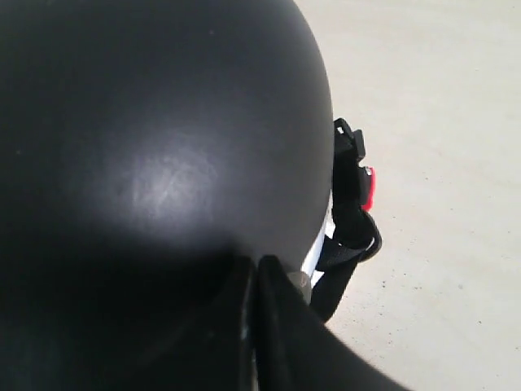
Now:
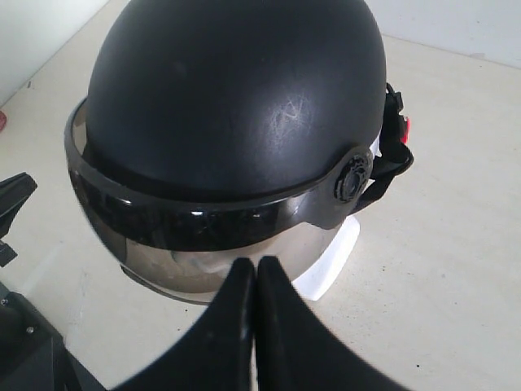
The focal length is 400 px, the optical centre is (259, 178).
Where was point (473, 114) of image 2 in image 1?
[480, 54]
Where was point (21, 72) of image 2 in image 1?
out of view
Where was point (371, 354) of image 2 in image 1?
out of view
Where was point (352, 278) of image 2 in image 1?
[345, 301]
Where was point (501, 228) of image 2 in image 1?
out of view
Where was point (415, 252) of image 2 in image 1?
[421, 259]
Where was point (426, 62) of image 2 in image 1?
out of view
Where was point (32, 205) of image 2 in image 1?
out of view
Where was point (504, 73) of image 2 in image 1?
out of view
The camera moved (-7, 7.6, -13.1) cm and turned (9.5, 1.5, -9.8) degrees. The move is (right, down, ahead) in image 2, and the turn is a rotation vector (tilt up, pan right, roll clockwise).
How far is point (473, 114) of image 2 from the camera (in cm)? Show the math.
Match in image 1: (480, 54)
Lens distortion: small
Without the rotation = (480, 54) rotated by (-9.5, -1.5, 9.8) degrees = (472, 161)
Shift in y = 161 - 114 = 47 px
Pixels from centre = 161 - 178 = -17 px
Depth = (focal length × move down - pixels from centre × move ahead) / shift = (400 × 7.6 - (-17) × (-13.1)) / 47 = (3040 - 222.7) / 47 = 2817.3 / 47 = 59.9 cm
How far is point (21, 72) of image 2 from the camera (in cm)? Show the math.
Match in image 1: out of view, so can't triangulate
Depth ≈ 82.2 cm
